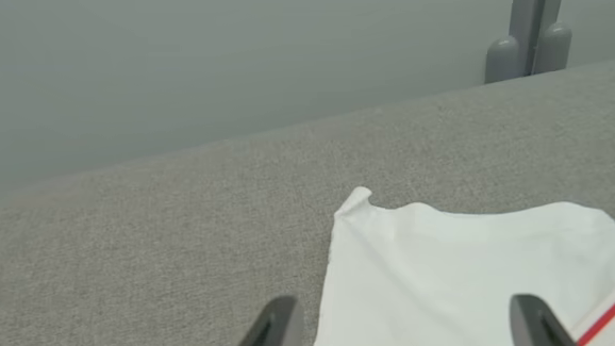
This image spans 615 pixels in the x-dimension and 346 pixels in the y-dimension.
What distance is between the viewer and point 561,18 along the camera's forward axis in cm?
63.2

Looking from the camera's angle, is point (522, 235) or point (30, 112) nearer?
point (522, 235)

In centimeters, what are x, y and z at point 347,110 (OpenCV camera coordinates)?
(5.0, -7.5, 66.2)

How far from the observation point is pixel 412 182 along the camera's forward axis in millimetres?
279

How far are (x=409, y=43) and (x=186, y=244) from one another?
1.400 feet

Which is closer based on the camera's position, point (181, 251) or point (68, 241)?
point (181, 251)

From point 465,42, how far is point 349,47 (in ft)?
0.452

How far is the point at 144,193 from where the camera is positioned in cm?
32.8

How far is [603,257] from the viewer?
0.659ft

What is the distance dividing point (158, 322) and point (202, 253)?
4.2 centimetres

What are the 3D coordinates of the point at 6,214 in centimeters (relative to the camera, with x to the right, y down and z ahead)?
(-17.2, 2.6, 34.2)

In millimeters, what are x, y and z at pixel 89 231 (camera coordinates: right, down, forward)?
(-114, 33, 305)

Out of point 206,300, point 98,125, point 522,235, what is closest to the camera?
point 522,235

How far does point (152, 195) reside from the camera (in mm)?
324

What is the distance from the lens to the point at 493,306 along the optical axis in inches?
7.91

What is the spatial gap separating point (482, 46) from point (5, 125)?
0.525m

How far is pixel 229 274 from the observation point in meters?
0.254

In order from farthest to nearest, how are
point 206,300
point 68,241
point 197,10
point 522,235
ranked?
point 197,10 → point 68,241 → point 206,300 → point 522,235

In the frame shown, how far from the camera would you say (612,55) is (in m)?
0.669

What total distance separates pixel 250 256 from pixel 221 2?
37.4 centimetres

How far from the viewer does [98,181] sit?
353 millimetres

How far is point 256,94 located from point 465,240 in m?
0.441

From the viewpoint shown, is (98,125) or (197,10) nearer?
(197,10)
